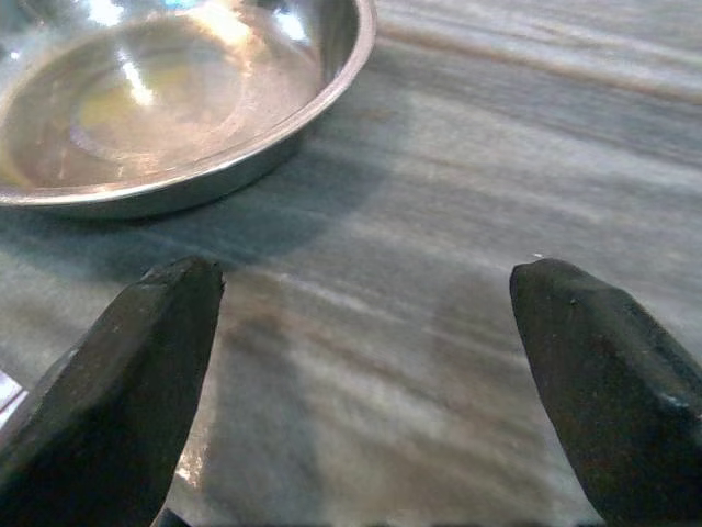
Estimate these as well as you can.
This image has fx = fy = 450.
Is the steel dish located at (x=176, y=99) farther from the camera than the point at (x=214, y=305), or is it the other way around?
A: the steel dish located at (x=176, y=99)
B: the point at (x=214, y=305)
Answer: A
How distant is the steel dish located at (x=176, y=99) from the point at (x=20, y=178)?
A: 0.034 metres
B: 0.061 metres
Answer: B
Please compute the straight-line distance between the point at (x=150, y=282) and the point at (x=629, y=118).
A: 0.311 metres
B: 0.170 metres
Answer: B
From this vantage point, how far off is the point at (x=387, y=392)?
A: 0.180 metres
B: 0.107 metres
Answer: B
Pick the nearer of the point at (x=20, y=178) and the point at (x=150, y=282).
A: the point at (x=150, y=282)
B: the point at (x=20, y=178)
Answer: A
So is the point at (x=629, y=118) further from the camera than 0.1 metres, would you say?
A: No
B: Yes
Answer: B
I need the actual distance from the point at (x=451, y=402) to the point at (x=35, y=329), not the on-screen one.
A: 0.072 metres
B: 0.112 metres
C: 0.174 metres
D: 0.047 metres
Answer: B
